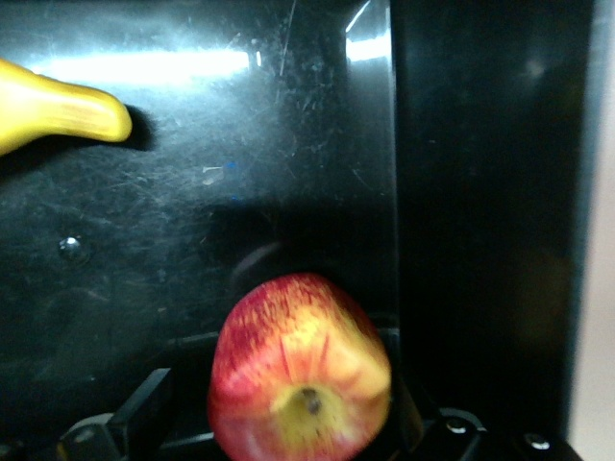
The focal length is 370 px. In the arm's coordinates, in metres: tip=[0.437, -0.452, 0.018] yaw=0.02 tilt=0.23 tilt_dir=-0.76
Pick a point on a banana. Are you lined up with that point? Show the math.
Banana: pixel (41, 106)
Spot straight below the gripper: (287, 375)
Offset right in the picture ≈ -0.079 m
Offset up in the picture ≈ 0.114 m
Picture right, in the arm's axes = (cos(yaw), sin(yaw)) = (cos(0.02), sin(0.02)) = (1.000, 0.020)
Picture up, in the arm's axes = (-sin(yaw), cos(yaw)) = (-0.020, 1.000)
Move = offset right × picture right + offset up × picture up = -0.079 × (1.000, 0.020) + 0.114 × (-0.020, 1.000) = (-0.081, 0.112) m
Goal = tip + move = (0.437, -0.452) + (-0.081, 0.112) = (0.356, -0.340) m
Length of the move = √((-0.081)² + 0.112²) = 0.138 m
Lined up (within 0.02 m)? 0.138 ≥ 0.02, so no
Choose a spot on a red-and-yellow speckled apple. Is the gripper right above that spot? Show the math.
Red-and-yellow speckled apple: pixel (300, 389)
Spot straight below the gripper: (287, 375)
Offset right in the picture ≈ 0.001 m
Offset up in the picture ≈ 0.018 m, ignoring height (the point only appears below the landing spot because of the viewpoint)
Picture right, in the arm's axes = (cos(yaw), sin(yaw)) = (cos(0.02), sin(0.02)) = (1.000, 0.020)
Picture up, in the arm's axes = (-sin(yaw), cos(yaw)) = (-0.020, 1.000)
Move = offset right × picture right + offset up × picture up = 0.001 × (1.000, 0.020) + 0.018 × (-0.020, 1.000) = (0.001, 0.018) m
Goal = tip + move = (0.437, -0.452) + (0.001, 0.018) = (0.438, -0.434) m
Length of the move = √(0.001² + 0.018²) = 0.018 m
Lined up (within 0.02 m)? 0.018 < 0.02, so yes
